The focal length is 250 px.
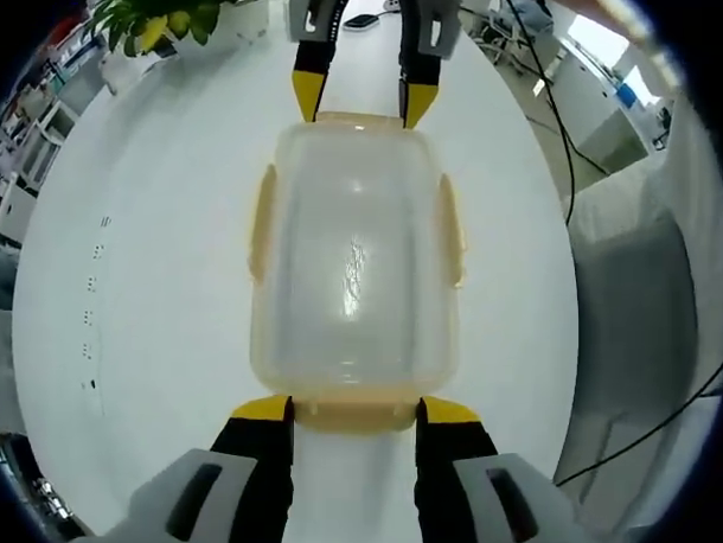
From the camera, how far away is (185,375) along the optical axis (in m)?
0.17

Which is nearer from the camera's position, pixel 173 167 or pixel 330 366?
pixel 330 366

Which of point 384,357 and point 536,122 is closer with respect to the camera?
point 384,357

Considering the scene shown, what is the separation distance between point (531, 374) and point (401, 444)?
0.483 feet

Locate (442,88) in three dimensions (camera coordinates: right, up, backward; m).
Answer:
(0.120, 0.270, -0.282)

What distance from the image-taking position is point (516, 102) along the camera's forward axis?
0.992 ft

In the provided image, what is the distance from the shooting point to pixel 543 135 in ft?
4.55

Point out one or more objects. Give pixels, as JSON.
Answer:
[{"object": "white round bench", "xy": [135, 285]}, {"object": "long-side latches", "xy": [263, 225]}]

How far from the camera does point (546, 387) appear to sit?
0.633ft

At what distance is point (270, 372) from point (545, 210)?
13.41 inches

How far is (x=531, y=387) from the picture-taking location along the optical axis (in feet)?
0.63

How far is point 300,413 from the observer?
10.1 centimetres

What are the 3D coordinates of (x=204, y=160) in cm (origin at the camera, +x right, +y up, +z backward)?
(-17.5, 12.7, -22.2)

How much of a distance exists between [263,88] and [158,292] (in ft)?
0.95

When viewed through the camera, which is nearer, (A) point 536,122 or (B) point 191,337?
(B) point 191,337

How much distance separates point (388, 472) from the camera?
16.4cm

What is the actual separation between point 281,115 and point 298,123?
3.6 centimetres

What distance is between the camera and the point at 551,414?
18.6 cm
